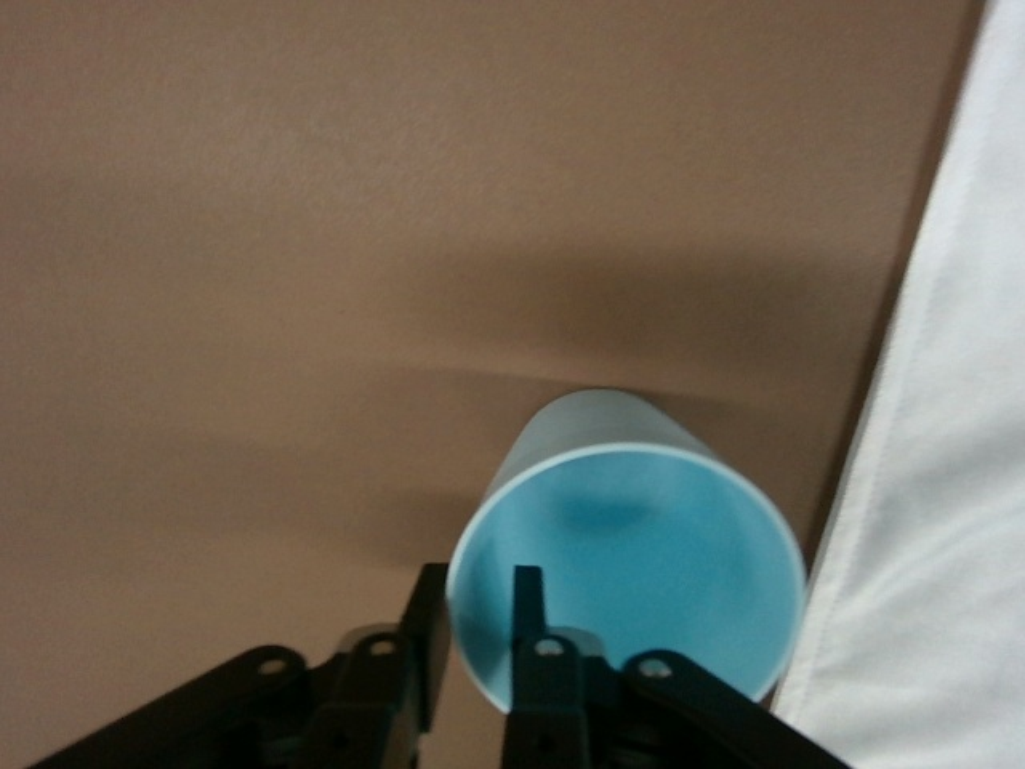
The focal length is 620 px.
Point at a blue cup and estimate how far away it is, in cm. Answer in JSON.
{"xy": [660, 548], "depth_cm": 19.2}
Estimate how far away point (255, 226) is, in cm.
19.5
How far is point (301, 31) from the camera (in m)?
0.18
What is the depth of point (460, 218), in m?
0.19
